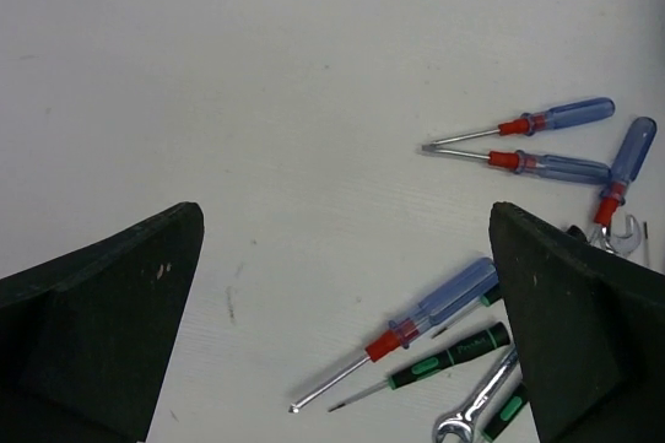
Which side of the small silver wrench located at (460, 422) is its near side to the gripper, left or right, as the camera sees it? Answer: left
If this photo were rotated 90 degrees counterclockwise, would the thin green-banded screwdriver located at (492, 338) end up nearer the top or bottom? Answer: top
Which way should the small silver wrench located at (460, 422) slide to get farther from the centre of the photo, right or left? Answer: right
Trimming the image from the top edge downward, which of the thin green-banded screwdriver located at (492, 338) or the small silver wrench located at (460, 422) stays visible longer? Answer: the small silver wrench
